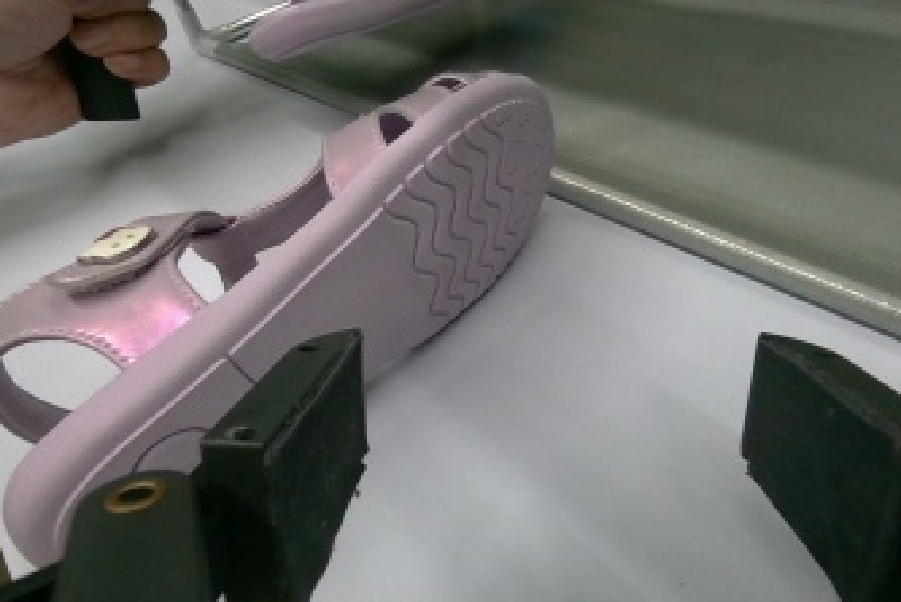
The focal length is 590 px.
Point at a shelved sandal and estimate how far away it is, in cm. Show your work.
Pixel: (392, 236)
Edge pixels: (18, 434), (551, 122)
Span in the image = sqrt((551 - 18)^2 + (434 - 122)^2) = 618 px
Physical span: about 16.0 cm
Depth = focal length * physical span / span in the image = 590 * 16.0 / 618 = 15.3 cm
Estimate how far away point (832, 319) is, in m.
0.173
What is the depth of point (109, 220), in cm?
27.0
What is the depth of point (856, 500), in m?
0.075
